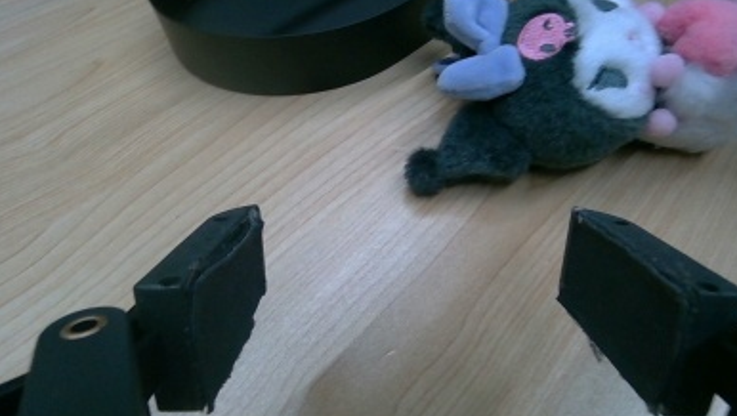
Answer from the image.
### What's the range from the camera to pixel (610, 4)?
14.1 centimetres

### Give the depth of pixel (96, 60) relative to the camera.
22.7 centimetres

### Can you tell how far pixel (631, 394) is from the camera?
11.3 centimetres

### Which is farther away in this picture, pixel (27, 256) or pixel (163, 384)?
pixel (27, 256)

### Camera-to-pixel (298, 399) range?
11.8 centimetres

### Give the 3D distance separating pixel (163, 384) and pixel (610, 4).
17.1 centimetres

